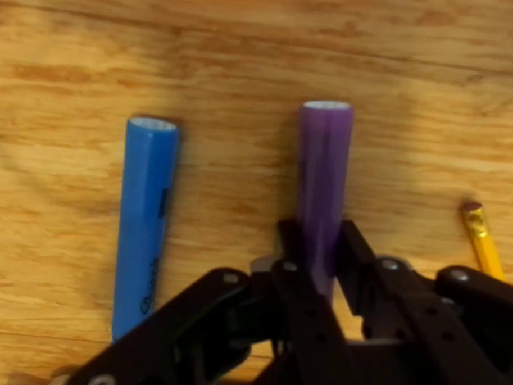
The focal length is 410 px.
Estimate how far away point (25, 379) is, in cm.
19.8
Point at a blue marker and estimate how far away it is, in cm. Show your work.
Position in the image: (142, 225)
Opposite edges: (119, 228), (165, 232)
Size in pixels = sqrt((165 - 119)**2 + (232 - 228)**2) = 46 px
Real size ~ 1.7 cm
Depth = focal length * real size / size in pixels = 410 * 1.7 / 46 = 15.2 cm
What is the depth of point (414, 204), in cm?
16.8
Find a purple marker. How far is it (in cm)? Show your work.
Position in the image: (325, 157)
Opposite edges: (298, 197), (343, 201)
Size in pixels = sqrt((343 - 298)**2 + (201 - 197)**2) = 45 px
Real size ~ 1.7 cm
Depth = focal length * real size / size in pixels = 410 * 1.7 / 45 = 15.5 cm
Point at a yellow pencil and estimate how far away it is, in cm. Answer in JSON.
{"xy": [485, 242], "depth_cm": 16.9}
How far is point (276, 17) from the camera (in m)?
0.141
